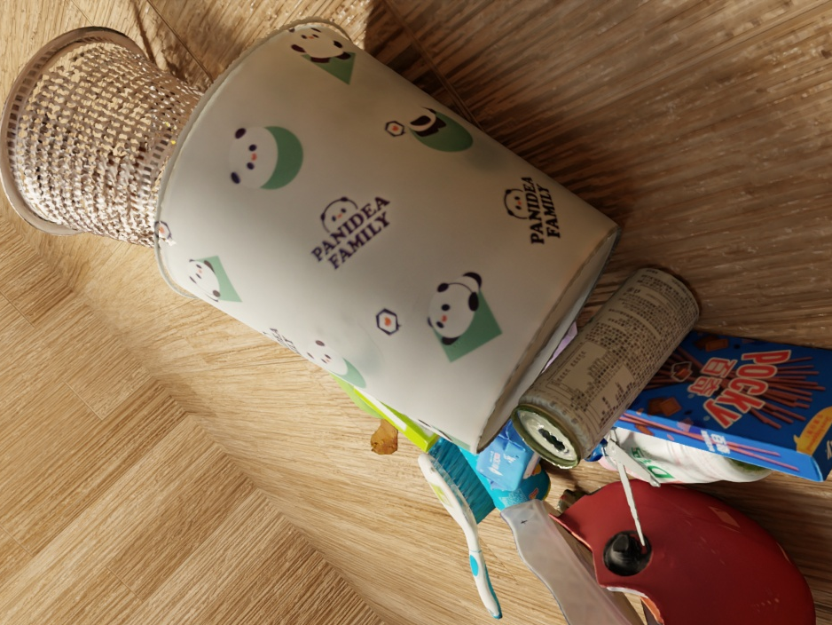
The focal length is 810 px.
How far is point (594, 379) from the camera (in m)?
0.524
